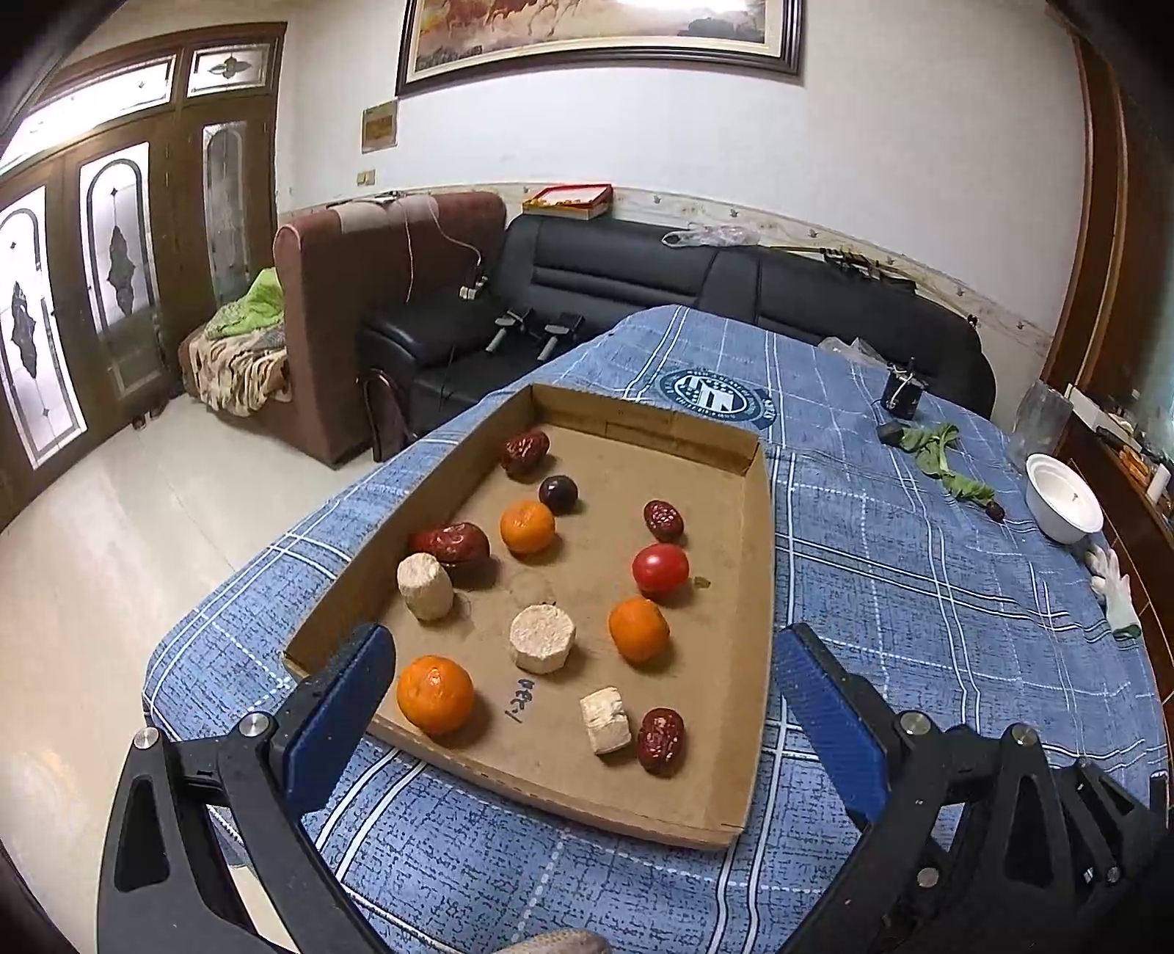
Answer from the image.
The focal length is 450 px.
Side to side, the width of the red tomato is about 3.2cm.
The camera is separated from the shallow cardboard tray by 36.6cm.
The brown armchair lies at roughly 112.3cm from the camera.
